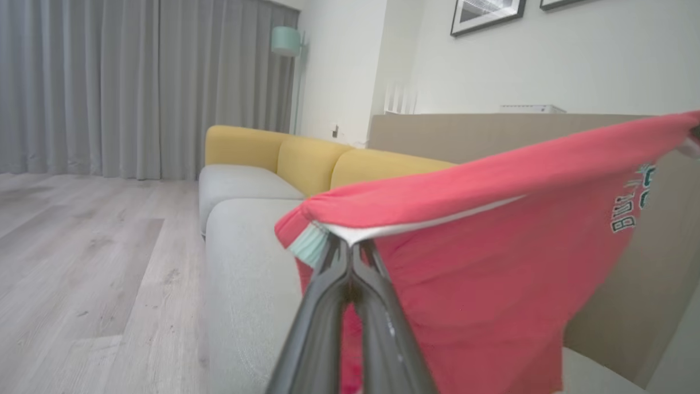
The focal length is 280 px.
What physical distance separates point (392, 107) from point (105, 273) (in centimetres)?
175.3

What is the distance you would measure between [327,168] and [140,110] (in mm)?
2352

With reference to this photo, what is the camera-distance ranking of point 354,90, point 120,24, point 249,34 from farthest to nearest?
point 249,34
point 120,24
point 354,90

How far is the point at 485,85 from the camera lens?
1.455 metres

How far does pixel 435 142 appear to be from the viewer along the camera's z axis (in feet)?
4.394

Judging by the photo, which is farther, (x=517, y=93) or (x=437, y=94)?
(x=437, y=94)

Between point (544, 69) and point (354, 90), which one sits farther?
point (354, 90)

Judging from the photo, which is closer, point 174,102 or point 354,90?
point 354,90

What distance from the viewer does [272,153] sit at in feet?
8.551

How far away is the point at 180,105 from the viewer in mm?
2955

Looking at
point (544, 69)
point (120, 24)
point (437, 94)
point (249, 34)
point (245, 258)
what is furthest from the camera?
point (249, 34)

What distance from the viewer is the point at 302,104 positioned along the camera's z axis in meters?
3.101

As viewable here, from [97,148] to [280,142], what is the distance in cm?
188.1

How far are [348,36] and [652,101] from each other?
1.859 m

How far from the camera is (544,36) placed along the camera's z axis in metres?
1.204

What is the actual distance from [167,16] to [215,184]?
2270 mm

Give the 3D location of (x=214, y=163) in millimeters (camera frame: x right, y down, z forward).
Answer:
(-1196, -298, 2461)

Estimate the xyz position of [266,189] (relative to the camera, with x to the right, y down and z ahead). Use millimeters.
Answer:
(-481, -43, 1623)

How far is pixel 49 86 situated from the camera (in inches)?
95.07

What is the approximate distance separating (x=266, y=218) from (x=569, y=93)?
51.31 inches

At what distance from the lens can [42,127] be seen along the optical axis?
97.31 inches

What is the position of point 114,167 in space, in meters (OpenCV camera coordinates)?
(-2.400, -0.307, 2.786)

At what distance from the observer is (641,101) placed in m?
0.911
